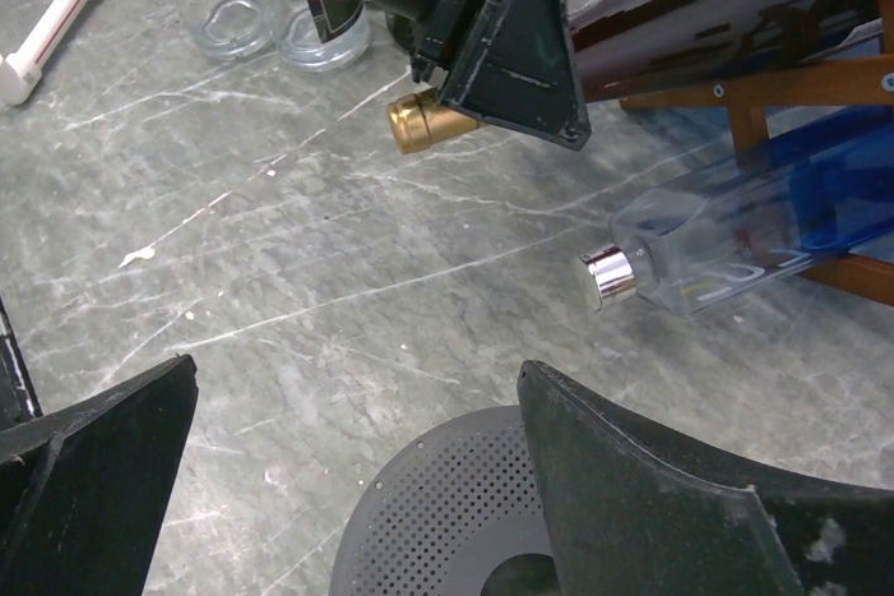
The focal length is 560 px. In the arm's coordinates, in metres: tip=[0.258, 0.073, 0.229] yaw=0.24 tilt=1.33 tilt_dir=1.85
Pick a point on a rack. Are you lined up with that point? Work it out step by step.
Rack: pixel (862, 82)
Where the gripper would land if it went straight down: (418, 469)
Offset right in the image ≈ 0.216 m
Offset up in the image ≈ 0.150 m
Image right, in the arm's axes = (cos(yaw), sin(yaw)) = (cos(0.24), sin(0.24)) = (0.971, 0.238)
Image up, in the arm's axes = (-sin(yaw), cos(yaw)) = (-0.238, 0.971)
Move = offset right · image right + offset up · image up = 0.216 · (0.971, 0.238) + 0.150 · (-0.238, 0.971) = (0.174, 0.197) m
New position = tip + move = (0.258, 0.073) + (0.174, 0.197) = (0.432, 0.270) m
Length of the move = √(0.174² + 0.197²) = 0.263 m
Lined up (within 0.02 m)? 0.263 ≥ 0.02, so no
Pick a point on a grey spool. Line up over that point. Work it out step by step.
Grey spool: pixel (449, 517)
Where the gripper would land if it went straight down: (418, 469)
Offset right in the image ≈ 0.015 m
Offset up in the image ≈ -0.024 m
Image right, in the arm's axes = (cos(yaw), sin(yaw)) = (cos(0.24), sin(0.24)) = (0.971, 0.238)
Image up, in the arm's axes = (-sin(yaw), cos(yaw)) = (-0.238, 0.971)
Move = offset right · image right + offset up · image up = 0.015 · (0.971, 0.238) + (-0.024) · (-0.238, 0.971) = (0.020, -0.020) m
New position = tip + move = (0.258, 0.073) + (0.020, -0.020) = (0.278, 0.053) m
Length of the move = √(0.020² + (-0.020)²) = 0.028 m
Already lined up (within 0.02 m)? 0.028 ≥ 0.02, so no
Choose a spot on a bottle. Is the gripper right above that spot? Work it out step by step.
Bottle: pixel (768, 213)
Where the gripper would land if it went straight down: (418, 469)
Offset right in the image ≈ 0.190 m
Offset up in the image ≈ 0.118 m
Image right, in the arm's axes = (cos(yaw), sin(yaw)) = (cos(0.24), sin(0.24)) = (0.971, 0.238)
Image up, in the arm's axes = (-sin(yaw), cos(yaw)) = (-0.238, 0.971)
Move = offset right · image right + offset up · image up = 0.190 · (0.971, 0.238) + 0.118 · (-0.238, 0.971) = (0.156, 0.160) m
New position = tip + move = (0.258, 0.073) + (0.156, 0.160) = (0.414, 0.233) m
Length of the move = √(0.156² + 0.160²) = 0.223 m
Lined up (within 0.02 m)? 0.223 ≥ 0.02, so no
